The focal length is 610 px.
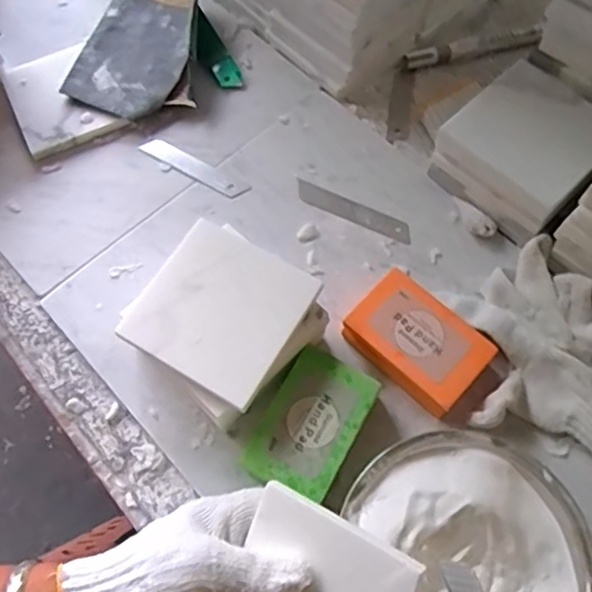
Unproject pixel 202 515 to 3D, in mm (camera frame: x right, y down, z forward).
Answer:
(-56, 133, 367)

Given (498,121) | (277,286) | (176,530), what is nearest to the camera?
(176,530)

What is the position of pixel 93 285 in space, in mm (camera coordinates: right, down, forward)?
(-160, -8, 479)

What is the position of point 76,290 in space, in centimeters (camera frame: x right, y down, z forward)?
(-17.3, -0.5, 47.9)

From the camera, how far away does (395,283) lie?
17.37 inches

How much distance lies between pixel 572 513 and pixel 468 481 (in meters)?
0.064

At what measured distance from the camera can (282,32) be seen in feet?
1.881

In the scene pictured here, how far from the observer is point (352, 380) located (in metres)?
0.412

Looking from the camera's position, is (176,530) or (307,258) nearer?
(176,530)

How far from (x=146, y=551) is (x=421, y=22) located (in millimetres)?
493

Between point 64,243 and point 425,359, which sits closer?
point 425,359

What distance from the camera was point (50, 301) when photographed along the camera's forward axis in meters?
0.476

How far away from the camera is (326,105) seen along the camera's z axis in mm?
550

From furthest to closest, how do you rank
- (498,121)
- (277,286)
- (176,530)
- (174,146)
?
(174,146) > (498,121) > (277,286) > (176,530)

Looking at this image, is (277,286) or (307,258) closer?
(277,286)

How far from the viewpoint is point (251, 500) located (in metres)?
0.374

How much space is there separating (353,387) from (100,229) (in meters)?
0.245

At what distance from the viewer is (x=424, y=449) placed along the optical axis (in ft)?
1.269

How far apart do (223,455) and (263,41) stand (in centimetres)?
39.2

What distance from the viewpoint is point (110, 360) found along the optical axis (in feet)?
1.487

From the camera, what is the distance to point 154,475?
0.428 m

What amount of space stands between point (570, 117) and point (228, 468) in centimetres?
36.0

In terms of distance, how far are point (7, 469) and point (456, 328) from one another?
3.688 ft
